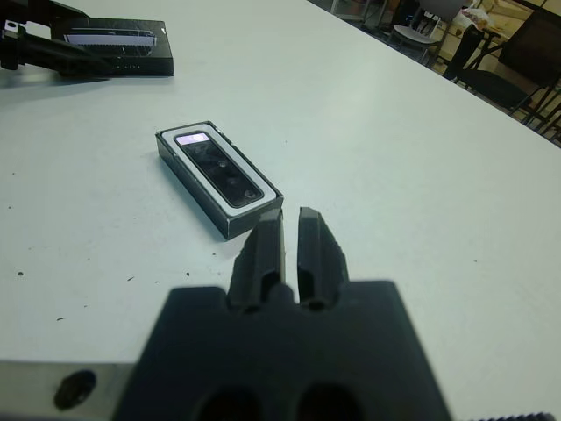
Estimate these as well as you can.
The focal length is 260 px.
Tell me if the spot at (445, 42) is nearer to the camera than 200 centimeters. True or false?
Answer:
false
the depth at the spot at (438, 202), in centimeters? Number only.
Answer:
26.3
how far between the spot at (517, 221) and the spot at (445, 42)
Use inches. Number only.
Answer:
118.0
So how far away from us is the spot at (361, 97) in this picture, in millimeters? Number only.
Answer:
380
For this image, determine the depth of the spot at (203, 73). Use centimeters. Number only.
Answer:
32.6
